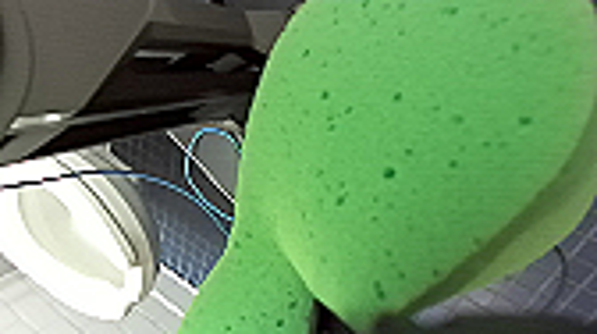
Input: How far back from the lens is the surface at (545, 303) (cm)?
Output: 68.1 centimeters
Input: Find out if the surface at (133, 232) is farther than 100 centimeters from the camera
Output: No
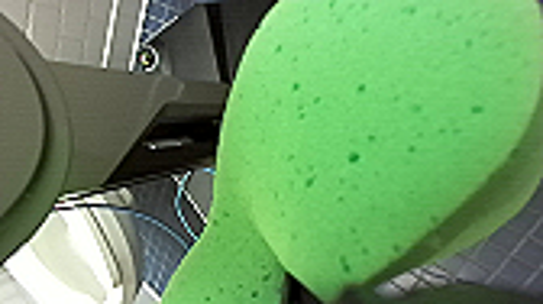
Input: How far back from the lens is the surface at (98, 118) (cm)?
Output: 17.1 centimeters
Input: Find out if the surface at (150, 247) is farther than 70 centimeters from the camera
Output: Yes
